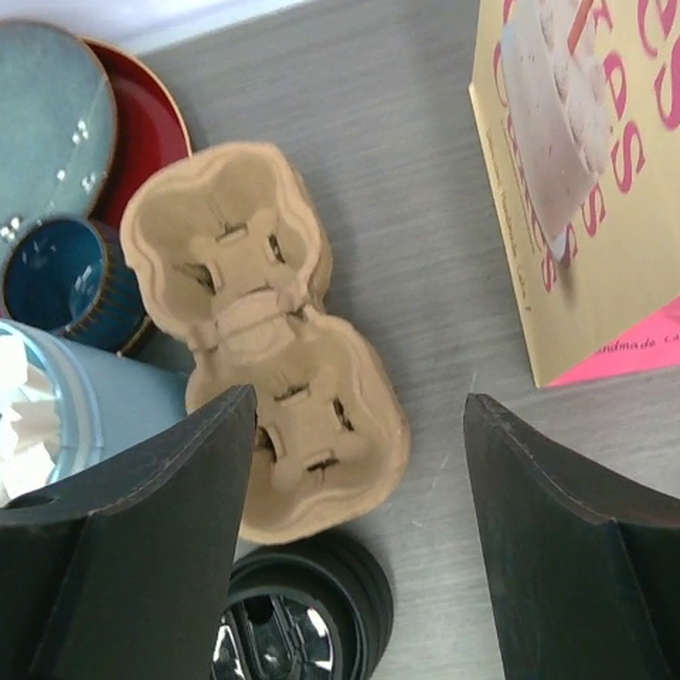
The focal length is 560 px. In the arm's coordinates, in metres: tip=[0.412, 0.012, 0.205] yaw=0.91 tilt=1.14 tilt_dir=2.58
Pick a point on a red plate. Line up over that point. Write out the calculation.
Red plate: at (153, 138)
Where the gripper would land: (414, 442)
Error right in the image ≈ -0.197 m
Error up in the image ≈ 0.226 m
Image right, in the arm's axes = (cos(yaw), sin(yaw)) = (cos(0.91), sin(0.91)) = (0.614, 0.790)
Image up, in the arm's axes = (-sin(yaw), cos(yaw)) = (-0.790, 0.614)
Move = error right × image right + error up × image up = -0.197 × (0.614, 0.790) + 0.226 × (-0.790, 0.614) = (-0.299, -0.017) m
Goal = tip + move = (0.412, 0.012) + (-0.299, -0.017) = (0.113, -0.005) m
Length of the move = √((-0.299)² + (-0.017)²) = 0.299 m
Lined up to begin with (within 0.02 m)? 0.299 ≥ 0.02, so no
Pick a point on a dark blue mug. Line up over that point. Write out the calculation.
Dark blue mug: at (68, 284)
Where the gripper would land: (414, 442)
Error right in the image ≈ -0.238 m
Error up in the image ≈ 0.109 m
Image right, in the arm's axes = (cos(yaw), sin(yaw)) = (cos(0.91), sin(0.91)) = (0.614, 0.790)
Image up, in the arm's axes = (-sin(yaw), cos(yaw)) = (-0.790, 0.614)
Move = error right × image right + error up × image up = -0.238 × (0.614, 0.790) + 0.109 × (-0.790, 0.614) = (-0.232, -0.121) m
Goal = tip + move = (0.412, 0.012) + (-0.232, -0.121) = (0.180, -0.109) m
Length of the move = √((-0.232)² + (-0.121)²) = 0.262 m
Lined up to begin with (within 0.02 m)? 0.262 ≥ 0.02, so no
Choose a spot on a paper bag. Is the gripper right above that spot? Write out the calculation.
Paper bag: at (646, 128)
Where the gripper would land: (414, 442)
Error right in the image ≈ 0.082 m
Error up in the image ≈ 0.078 m
Image right, in the arm's axes = (cos(yaw), sin(yaw)) = (cos(0.91), sin(0.91)) = (0.614, 0.790)
Image up, in the arm's axes = (-sin(yaw), cos(yaw)) = (-0.790, 0.614)
Move = error right × image right + error up × image up = 0.082 × (0.614, 0.790) + 0.078 × (-0.790, 0.614) = (-0.011, 0.113) m
Goal = tip + move = (0.412, 0.012) + (-0.011, 0.113) = (0.401, 0.125) m
Length of the move = √((-0.011)² + 0.113²) = 0.114 m
Lined up (within 0.02 m)? 0.114 ≥ 0.02, so no
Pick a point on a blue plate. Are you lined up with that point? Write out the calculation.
Blue plate: at (14, 109)
Where the gripper would land: (414, 442)
Error right in the image ≈ -0.309 m
Error up in the image ≈ 0.255 m
Image right, in the arm's axes = (cos(yaw), sin(yaw)) = (cos(0.91), sin(0.91)) = (0.614, 0.790)
Image up, in the arm's axes = (-sin(yaw), cos(yaw)) = (-0.790, 0.614)
Move = error right × image right + error up × image up = -0.309 × (0.614, 0.790) + 0.255 × (-0.790, 0.614) = (-0.391, -0.088) m
Goal = tip + move = (0.412, 0.012) + (-0.391, -0.088) = (0.021, -0.076) m
Length of the move = √((-0.391)² + (-0.088)²) = 0.401 m
Lined up (within 0.02 m)? 0.401 ≥ 0.02, so no
